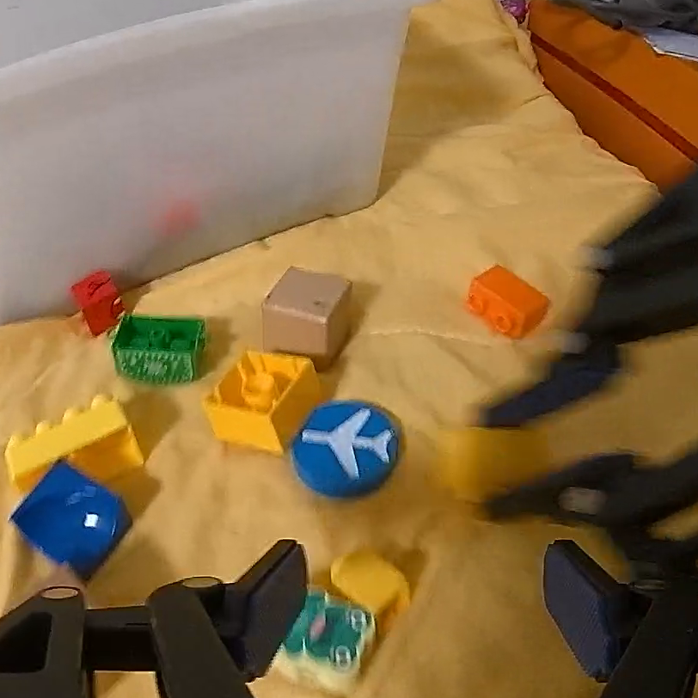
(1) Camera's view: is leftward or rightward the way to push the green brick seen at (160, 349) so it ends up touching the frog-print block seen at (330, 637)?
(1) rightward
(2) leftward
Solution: 1
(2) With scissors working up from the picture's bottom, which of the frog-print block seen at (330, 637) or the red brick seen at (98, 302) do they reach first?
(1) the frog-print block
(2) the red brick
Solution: 1
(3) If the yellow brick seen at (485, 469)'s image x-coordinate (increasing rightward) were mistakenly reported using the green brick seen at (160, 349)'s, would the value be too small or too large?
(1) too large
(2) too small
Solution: 2
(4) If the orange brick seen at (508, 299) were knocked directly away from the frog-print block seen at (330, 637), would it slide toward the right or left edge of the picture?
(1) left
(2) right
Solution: 2
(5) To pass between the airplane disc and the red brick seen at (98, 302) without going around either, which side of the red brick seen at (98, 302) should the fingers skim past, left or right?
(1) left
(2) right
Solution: 2
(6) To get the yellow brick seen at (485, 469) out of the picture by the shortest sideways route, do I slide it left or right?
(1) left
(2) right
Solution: 2
